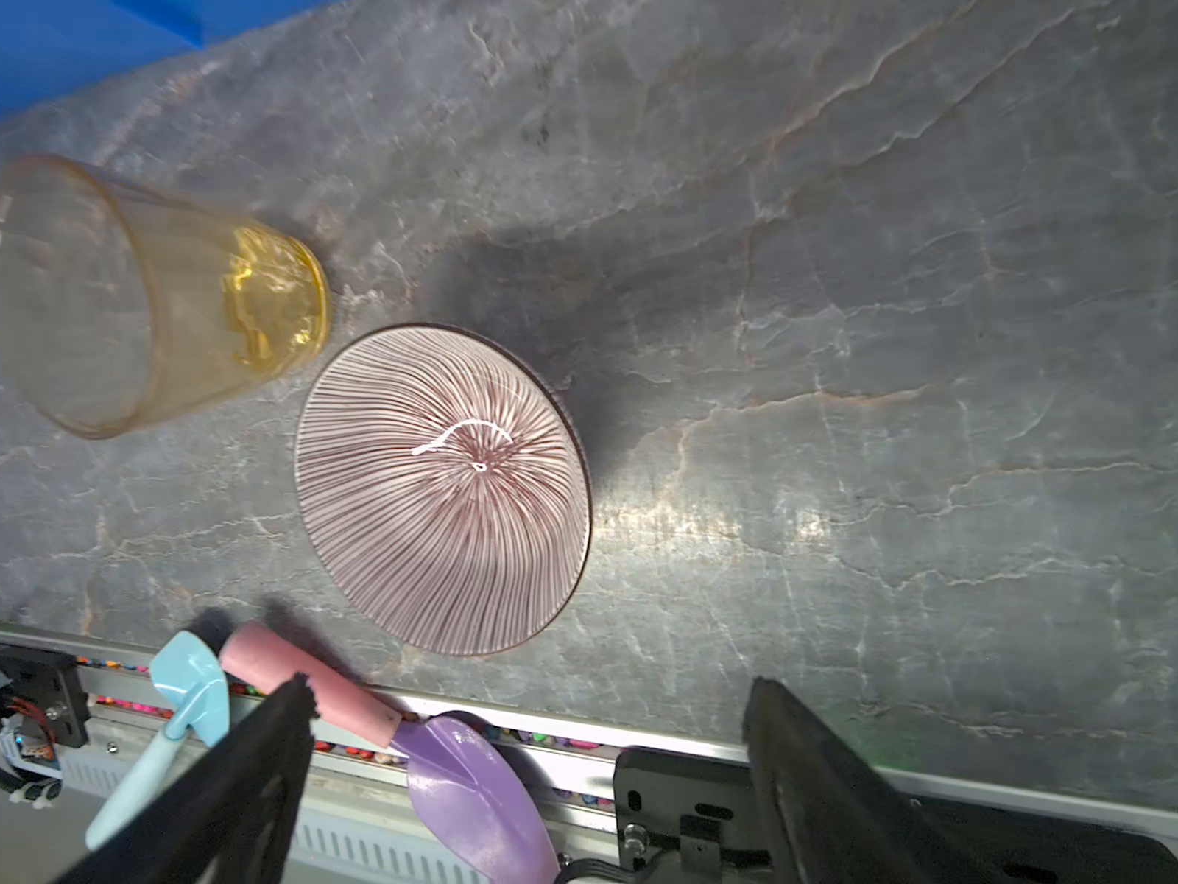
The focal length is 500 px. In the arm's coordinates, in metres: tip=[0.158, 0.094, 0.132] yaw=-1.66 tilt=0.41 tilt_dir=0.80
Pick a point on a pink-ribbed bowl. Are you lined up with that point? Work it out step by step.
Pink-ribbed bowl: at (442, 490)
Where the gripper would land: (590, 549)
Gap right in the image ~ -0.073 m
Gap up in the image ~ -0.003 m
Image right, in the arm's axes = (cos(yaw), sin(yaw)) = (cos(-1.66), sin(-1.66)) = (-0.089, -0.996)
Image up, in the arm's axes = (-sin(yaw), cos(yaw)) = (0.996, -0.089)
Move = gap right * image right + gap up * image up = -0.073 * (-0.089, -0.996) + (-0.003) * (0.996, -0.089) = (0.004, 0.073) m
New position = tip + move = (0.158, 0.094) + (0.004, 0.073) = (0.162, 0.167) m
Length of the move = sqrt(0.004**2 + 0.073**2) = 0.073 m
Lined up (within 0.02 m)? 0.073 >= 0.02, so no
